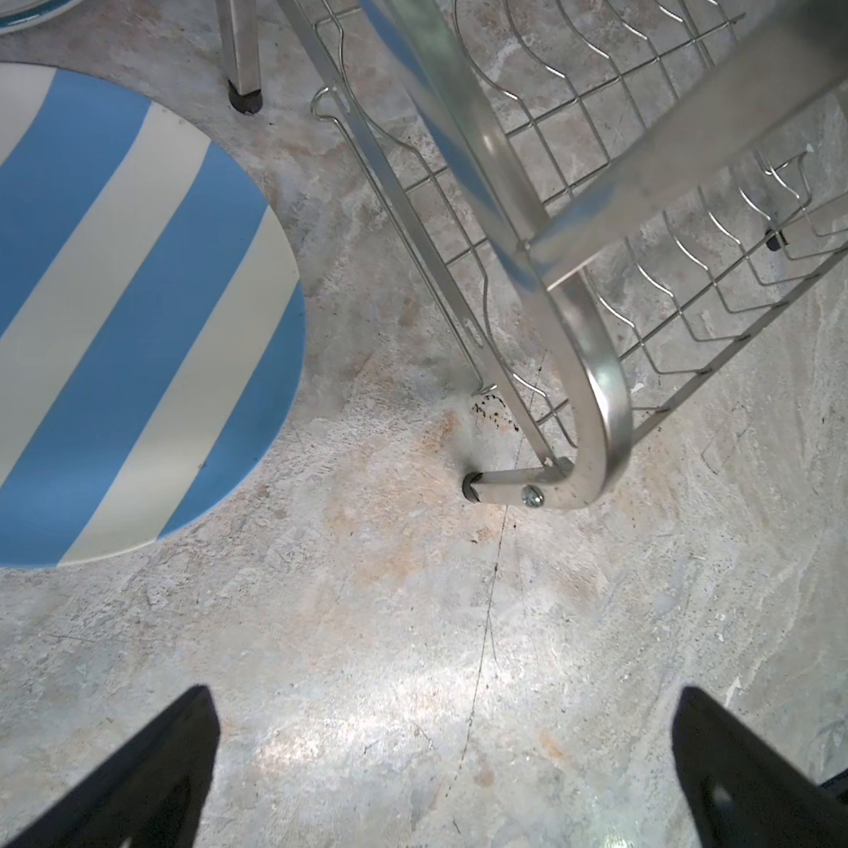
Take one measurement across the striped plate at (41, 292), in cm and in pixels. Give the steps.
Physical span ~ 20.6 cm
Edges: (39, 66), (39, 565)
Span in the image = 565 - 66 = 499 px
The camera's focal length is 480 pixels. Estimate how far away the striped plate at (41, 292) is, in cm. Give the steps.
Distance = focal length * physical span / span in the image = 480 * 20.6 / 499 = 19.8 cm
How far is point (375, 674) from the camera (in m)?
0.245
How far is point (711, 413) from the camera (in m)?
0.337
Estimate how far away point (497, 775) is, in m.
0.263
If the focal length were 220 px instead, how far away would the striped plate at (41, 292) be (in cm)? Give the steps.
Distance = focal length * physical span / span in the image = 220 * 20.6 / 499 = 9.1 cm
